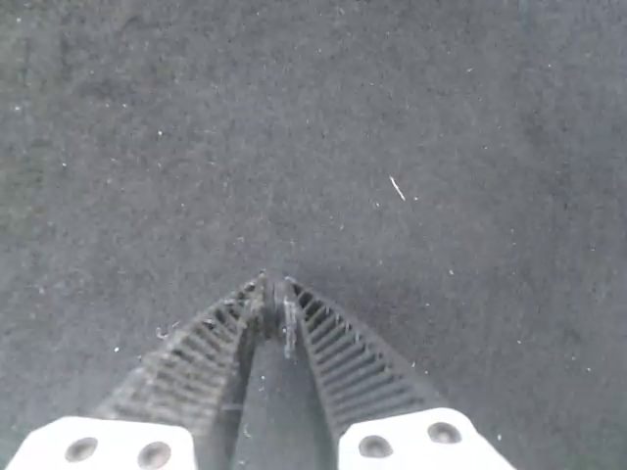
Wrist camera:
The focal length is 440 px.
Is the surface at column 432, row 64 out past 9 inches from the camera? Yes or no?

no

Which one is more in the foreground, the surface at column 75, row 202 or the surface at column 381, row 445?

the surface at column 381, row 445

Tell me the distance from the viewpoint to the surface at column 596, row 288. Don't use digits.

six inches

